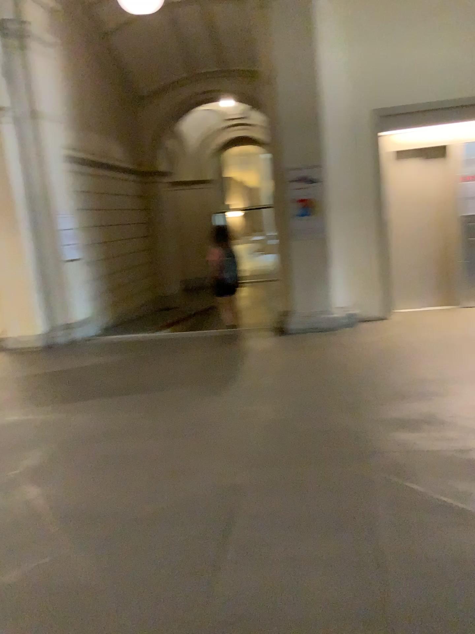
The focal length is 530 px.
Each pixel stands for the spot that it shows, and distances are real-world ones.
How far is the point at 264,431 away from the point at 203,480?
2.54ft

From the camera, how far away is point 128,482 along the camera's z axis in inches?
128

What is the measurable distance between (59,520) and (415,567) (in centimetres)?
186

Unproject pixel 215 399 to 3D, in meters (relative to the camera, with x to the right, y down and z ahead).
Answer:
(-0.19, 0.78, 4.66)

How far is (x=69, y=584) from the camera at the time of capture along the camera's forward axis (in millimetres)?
2359

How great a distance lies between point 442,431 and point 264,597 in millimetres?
1887

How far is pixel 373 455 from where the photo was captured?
10.7 ft

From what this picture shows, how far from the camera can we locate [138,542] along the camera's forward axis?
2621mm

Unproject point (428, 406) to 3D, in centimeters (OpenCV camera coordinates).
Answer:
(144, 72, 396)

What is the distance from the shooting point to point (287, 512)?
9.02ft

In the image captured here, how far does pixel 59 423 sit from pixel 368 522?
111 inches

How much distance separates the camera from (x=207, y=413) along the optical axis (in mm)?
4305

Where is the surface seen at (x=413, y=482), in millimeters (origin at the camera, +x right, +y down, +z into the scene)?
(976, 954, 2908)

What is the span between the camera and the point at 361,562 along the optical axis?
2.32 m

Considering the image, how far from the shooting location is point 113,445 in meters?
3.82

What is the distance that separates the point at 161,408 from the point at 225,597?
2.44 meters

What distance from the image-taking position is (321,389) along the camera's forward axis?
15.0 ft
